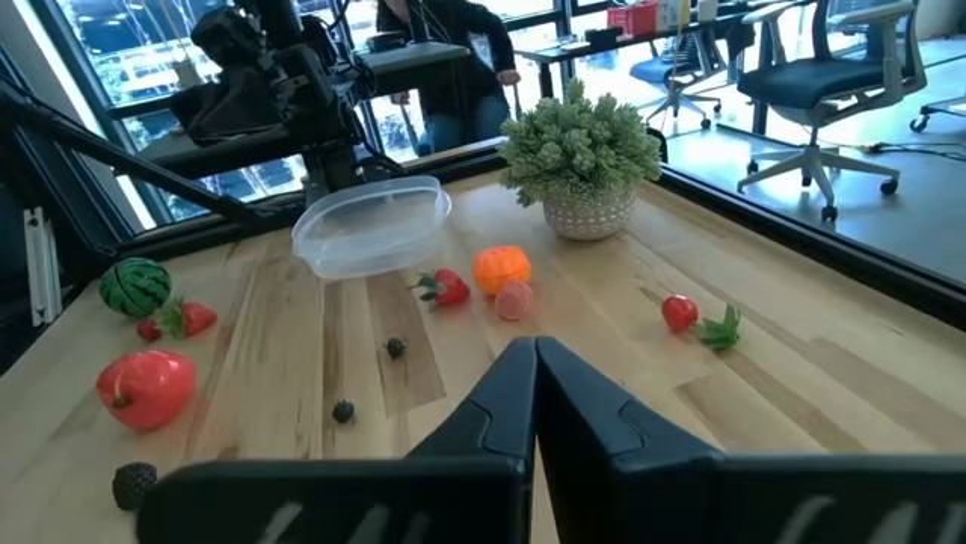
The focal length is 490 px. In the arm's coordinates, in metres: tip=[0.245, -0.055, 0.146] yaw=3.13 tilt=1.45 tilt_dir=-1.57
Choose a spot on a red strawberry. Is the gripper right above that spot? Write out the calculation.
Red strawberry: pixel (447, 289)
Going straight down, the gripper lands: below the image
Gap right in the image ~ -0.075 m
Gap up in the image ~ 0.299 m
Image right, in the arm's axes = (cos(yaw), sin(yaw)) = (cos(3.13), sin(3.13)) = (-1.000, 0.012)
Image up, in the arm's axes = (-sin(yaw), cos(yaw)) = (-0.012, -1.000)
Move = gap right * image right + gap up * image up = -0.075 * (-1.000, 0.012) + 0.299 * (-0.012, -1.000) = (0.071, -0.300) m
New position = tip + move = (0.245, -0.055) + (0.071, -0.300) = (0.316, -0.355) m
Length of the move = sqrt(0.071**2 + (-0.300)**2) = 0.308 m
Lined up (within 0.02 m)? 0.308 >= 0.02, so no
